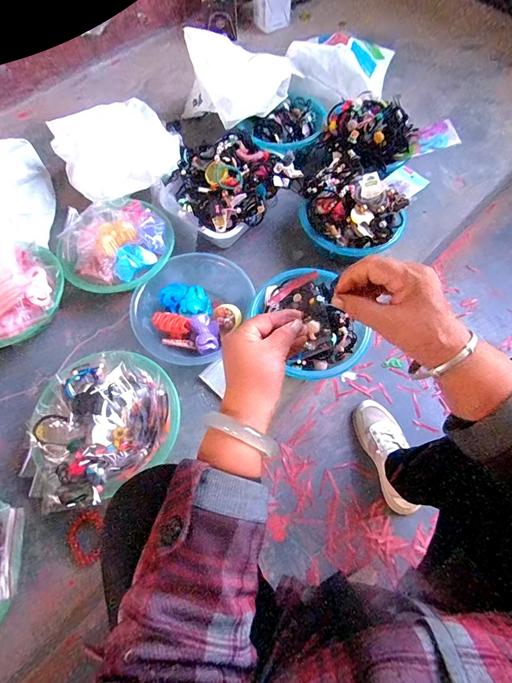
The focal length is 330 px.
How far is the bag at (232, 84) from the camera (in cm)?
84.5
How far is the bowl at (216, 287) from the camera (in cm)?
68.0
